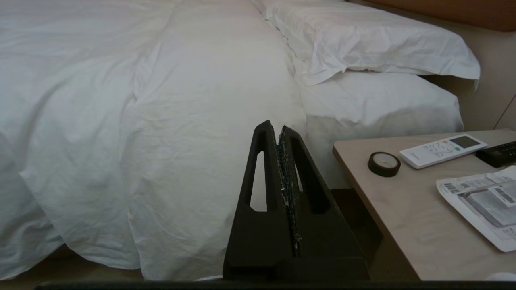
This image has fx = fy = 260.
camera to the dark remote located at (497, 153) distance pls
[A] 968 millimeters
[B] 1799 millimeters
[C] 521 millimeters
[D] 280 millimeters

C

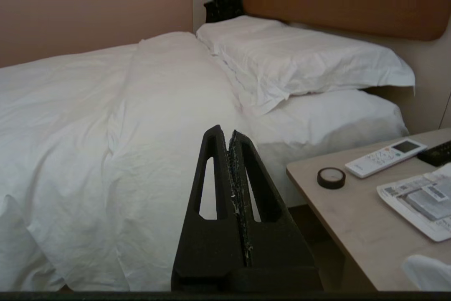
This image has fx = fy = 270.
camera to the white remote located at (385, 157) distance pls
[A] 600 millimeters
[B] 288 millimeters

A

